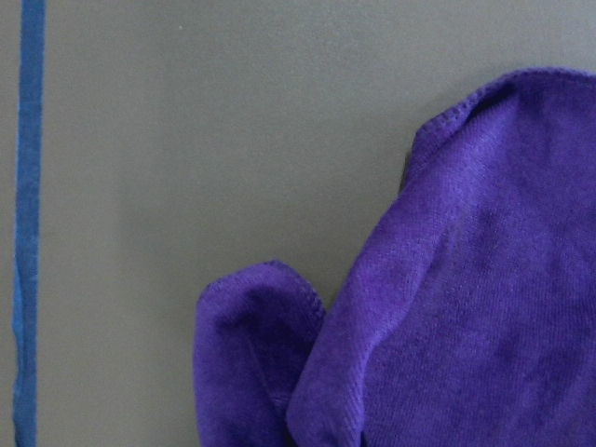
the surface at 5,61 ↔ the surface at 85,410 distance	15cm.
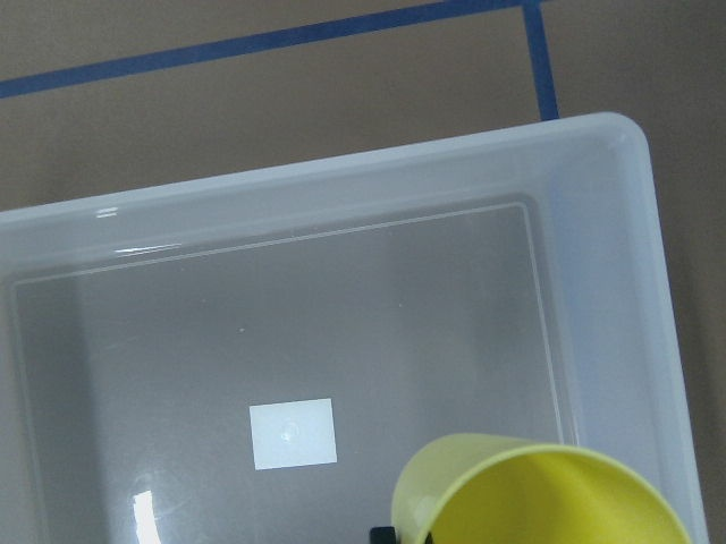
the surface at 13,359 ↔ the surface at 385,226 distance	22cm.
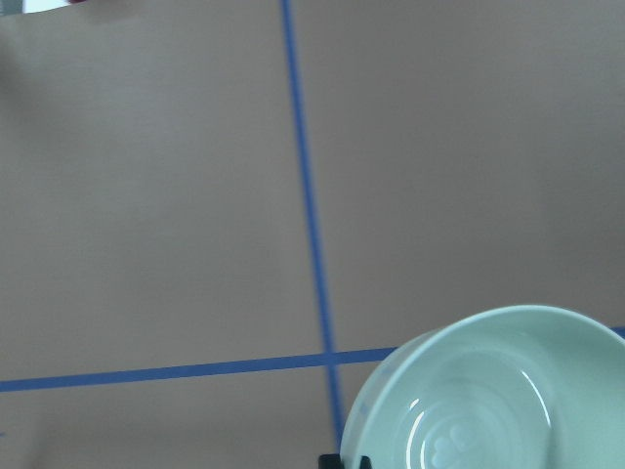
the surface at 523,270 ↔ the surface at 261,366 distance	23cm.
